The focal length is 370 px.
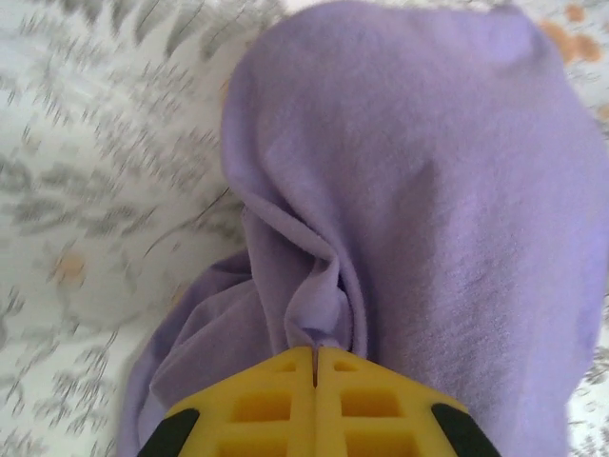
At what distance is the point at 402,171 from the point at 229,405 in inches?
3.22

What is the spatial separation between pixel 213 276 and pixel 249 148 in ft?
0.277

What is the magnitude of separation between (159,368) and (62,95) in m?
0.155

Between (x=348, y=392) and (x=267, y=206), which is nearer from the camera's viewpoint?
(x=348, y=392)

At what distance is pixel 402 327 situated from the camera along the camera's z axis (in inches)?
4.25

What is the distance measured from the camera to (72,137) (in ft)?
0.645

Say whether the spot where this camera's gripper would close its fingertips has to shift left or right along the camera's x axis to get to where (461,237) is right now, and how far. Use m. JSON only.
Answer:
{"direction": "right", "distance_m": 0.044}

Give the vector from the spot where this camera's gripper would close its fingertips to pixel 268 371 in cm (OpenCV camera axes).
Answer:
(-1.0, -0.5, -1.6)

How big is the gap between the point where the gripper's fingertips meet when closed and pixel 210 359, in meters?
0.072

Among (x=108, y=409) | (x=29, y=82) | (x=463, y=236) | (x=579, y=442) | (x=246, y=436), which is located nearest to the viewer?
(x=246, y=436)

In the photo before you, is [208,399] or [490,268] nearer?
[208,399]

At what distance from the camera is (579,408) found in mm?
251

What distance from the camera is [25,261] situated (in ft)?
0.582

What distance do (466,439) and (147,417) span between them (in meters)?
0.162

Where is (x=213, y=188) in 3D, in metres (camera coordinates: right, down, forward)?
(-0.054, -0.023, 0.213)

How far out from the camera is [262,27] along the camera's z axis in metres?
0.248

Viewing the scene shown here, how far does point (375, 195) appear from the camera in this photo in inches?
4.56

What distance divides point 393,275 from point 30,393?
172mm

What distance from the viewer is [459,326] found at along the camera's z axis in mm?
106

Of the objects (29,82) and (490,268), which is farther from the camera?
(29,82)

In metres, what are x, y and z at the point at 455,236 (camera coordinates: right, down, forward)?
(0.044, 0.002, 0.110)

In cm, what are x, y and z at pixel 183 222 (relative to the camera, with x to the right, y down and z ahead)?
(-6.8, -0.4, 20.3)

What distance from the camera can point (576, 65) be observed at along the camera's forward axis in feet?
1.109

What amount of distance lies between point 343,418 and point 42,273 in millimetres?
179

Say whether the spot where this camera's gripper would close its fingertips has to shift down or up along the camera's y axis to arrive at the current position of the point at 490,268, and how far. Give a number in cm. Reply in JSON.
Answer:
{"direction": "up", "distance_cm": 2.2}

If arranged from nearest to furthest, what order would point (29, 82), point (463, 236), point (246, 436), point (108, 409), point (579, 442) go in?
point (246, 436) < point (463, 236) < point (108, 409) < point (29, 82) < point (579, 442)

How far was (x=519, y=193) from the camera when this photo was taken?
0.118m
